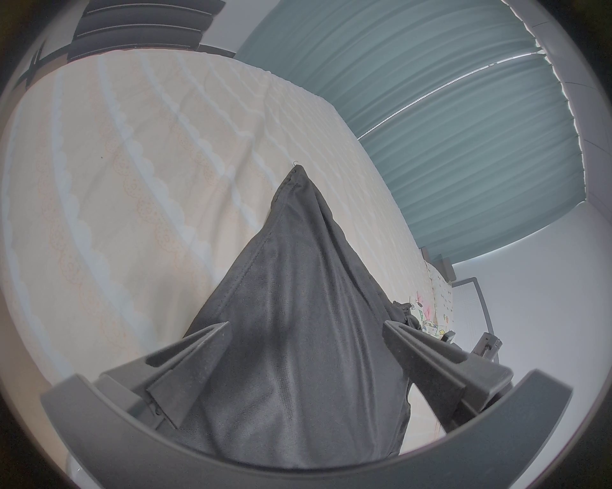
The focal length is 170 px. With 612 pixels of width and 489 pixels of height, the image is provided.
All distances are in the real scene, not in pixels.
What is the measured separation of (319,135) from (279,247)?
445 millimetres

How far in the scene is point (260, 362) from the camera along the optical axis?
0.409 ft

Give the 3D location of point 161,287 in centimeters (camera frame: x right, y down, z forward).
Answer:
(-10.7, 3.3, 9.8)

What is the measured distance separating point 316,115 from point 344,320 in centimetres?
69.8

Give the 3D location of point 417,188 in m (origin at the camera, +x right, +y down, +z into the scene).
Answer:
(1.037, -0.518, 1.309)

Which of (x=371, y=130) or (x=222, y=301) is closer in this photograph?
(x=222, y=301)

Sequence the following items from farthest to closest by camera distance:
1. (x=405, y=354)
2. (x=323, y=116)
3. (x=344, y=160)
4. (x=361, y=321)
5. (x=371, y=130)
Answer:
(x=371, y=130) > (x=323, y=116) > (x=344, y=160) > (x=361, y=321) > (x=405, y=354)

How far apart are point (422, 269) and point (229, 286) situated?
1.313m

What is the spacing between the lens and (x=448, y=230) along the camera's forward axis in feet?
4.554

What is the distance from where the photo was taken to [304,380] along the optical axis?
0.145m

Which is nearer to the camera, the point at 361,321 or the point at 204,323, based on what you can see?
the point at 204,323

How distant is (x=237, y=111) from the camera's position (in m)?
0.226

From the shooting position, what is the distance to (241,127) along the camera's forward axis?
0.217 m

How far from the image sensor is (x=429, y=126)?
3.162 ft

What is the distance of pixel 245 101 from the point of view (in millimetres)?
254

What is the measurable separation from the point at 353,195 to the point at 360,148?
67.9 centimetres

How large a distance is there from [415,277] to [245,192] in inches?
35.21

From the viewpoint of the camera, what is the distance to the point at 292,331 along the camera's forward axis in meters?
0.159

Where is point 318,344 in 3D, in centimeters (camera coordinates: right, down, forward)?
(1.6, 11.9, 17.7)

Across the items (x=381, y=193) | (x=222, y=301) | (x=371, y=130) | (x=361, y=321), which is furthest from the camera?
(x=371, y=130)

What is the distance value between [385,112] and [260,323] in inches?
64.22

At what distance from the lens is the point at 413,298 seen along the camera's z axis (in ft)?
1.811

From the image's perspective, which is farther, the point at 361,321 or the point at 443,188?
the point at 443,188
